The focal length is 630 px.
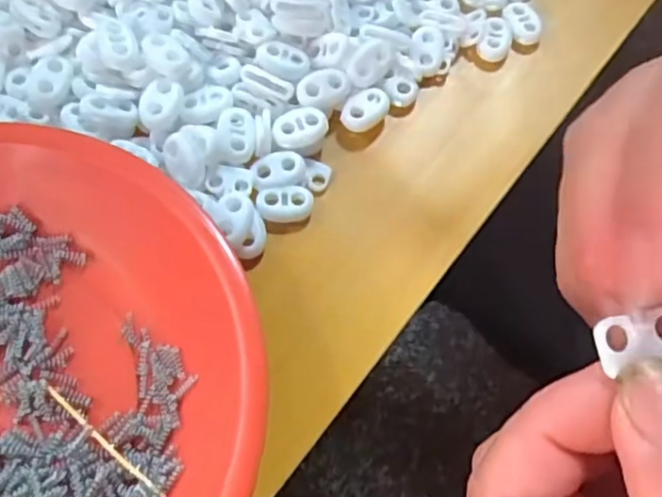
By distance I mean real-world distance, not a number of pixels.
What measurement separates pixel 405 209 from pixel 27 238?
14.5 cm

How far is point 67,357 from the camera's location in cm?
21.9

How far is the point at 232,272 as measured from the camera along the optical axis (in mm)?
213

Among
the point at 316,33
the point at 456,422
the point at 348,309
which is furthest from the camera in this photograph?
the point at 456,422

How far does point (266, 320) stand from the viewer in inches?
9.24

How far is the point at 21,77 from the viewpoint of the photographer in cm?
25.4

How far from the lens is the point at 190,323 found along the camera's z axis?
0.218m

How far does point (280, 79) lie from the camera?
0.257 metres

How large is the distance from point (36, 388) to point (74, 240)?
5.6 centimetres

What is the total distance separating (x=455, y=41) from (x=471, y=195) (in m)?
0.074

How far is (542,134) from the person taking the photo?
0.268 meters

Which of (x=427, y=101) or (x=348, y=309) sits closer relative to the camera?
(x=348, y=309)

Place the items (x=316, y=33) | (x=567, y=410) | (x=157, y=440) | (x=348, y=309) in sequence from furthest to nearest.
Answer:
(x=316, y=33)
(x=348, y=309)
(x=157, y=440)
(x=567, y=410)

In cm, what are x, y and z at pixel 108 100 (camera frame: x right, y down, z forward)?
(-8.6, -5.8, 24.6)

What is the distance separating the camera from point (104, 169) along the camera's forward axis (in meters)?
0.228

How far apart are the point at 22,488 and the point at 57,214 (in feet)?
0.317

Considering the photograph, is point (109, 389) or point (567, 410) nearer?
point (567, 410)

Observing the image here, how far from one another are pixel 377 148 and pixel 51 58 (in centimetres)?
13.6

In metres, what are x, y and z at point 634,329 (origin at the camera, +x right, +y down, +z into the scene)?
(0.057, 0.015, 0.119)

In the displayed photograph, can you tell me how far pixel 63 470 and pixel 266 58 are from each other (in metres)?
0.169

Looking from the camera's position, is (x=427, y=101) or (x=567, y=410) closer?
(x=567, y=410)

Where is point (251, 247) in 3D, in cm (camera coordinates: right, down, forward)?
(-3.0, 0.0, 23.7)

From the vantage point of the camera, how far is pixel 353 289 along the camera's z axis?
24.0 centimetres
